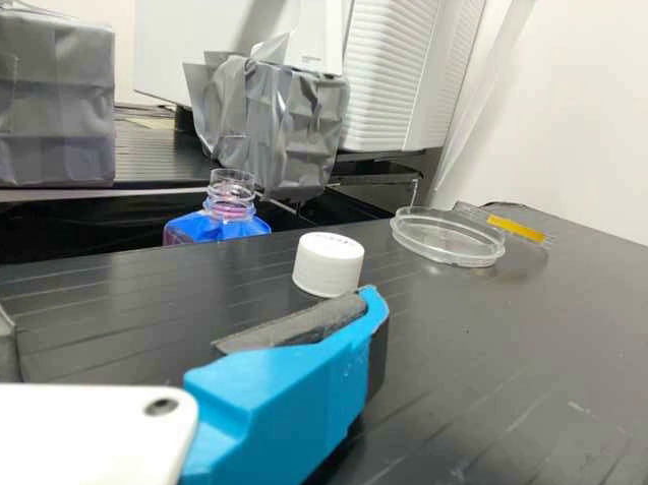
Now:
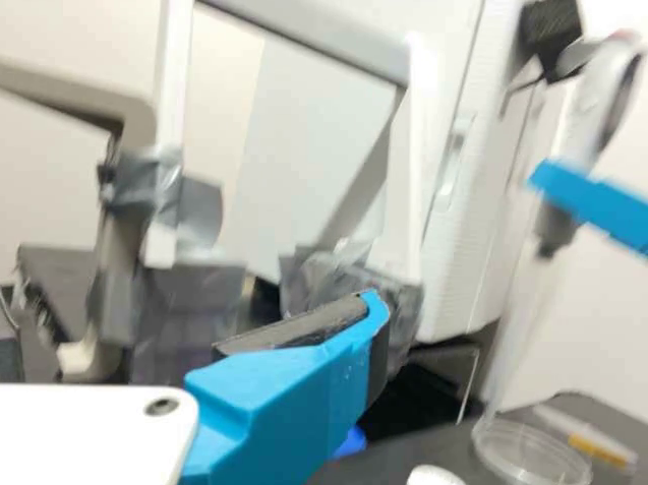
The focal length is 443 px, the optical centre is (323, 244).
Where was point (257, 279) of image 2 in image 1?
[177, 108]
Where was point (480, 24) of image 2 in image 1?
out of view
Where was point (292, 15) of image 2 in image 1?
out of view
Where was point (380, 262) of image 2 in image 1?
[297, 58]
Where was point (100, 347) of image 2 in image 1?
out of view
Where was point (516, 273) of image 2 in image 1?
[460, 95]
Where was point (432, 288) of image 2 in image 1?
[358, 90]
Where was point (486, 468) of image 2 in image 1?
[399, 245]
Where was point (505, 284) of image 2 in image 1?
[447, 105]
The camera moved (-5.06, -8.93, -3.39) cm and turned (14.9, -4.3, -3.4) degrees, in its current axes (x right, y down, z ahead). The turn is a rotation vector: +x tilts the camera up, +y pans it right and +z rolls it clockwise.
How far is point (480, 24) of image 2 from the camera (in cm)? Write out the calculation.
Same point in image 1: out of view, so can't triangulate
Depth by eye ≈ 50.5 cm
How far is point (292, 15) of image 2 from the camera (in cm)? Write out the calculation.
Same point in image 1: out of view, so can't triangulate
Depth by eye ≈ 42.8 cm
